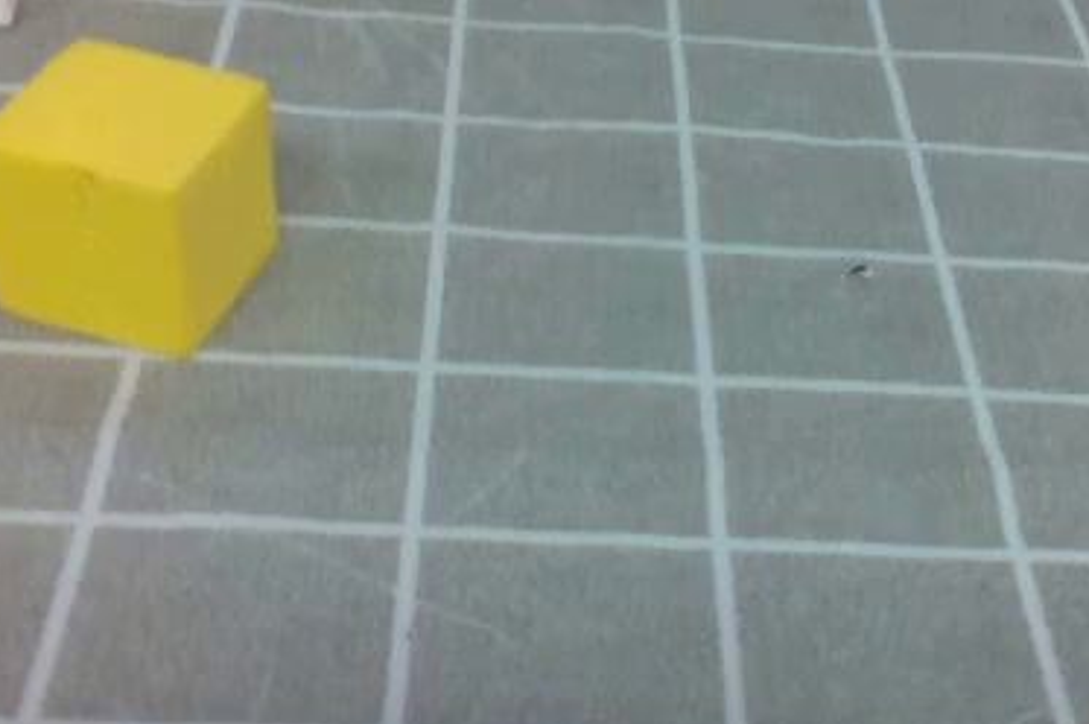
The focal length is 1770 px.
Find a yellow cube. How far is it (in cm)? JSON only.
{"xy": [124, 176], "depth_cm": 27.9}
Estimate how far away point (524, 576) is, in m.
0.270
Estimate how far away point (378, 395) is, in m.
0.298
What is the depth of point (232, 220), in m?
0.301
